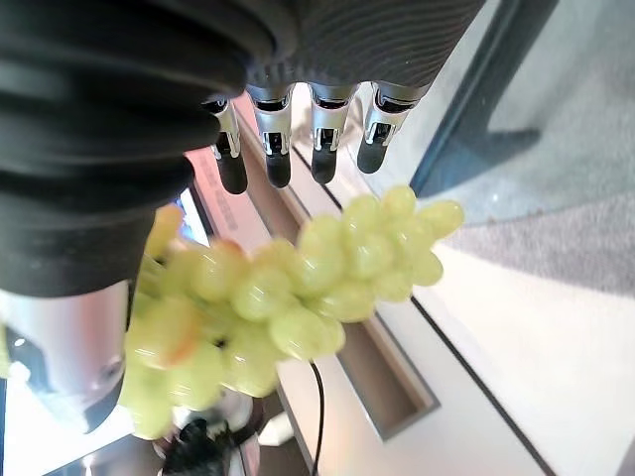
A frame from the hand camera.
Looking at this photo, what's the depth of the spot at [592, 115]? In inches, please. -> Roughly 16.7 inches.
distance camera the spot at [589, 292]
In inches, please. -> About 32.6 inches from the camera.
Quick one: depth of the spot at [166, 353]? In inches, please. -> 4.3 inches or so.
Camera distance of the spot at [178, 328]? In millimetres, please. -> 115 millimetres, roughly.
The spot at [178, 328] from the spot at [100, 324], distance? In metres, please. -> My estimate is 0.057 metres.
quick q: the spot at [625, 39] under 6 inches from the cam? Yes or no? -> No
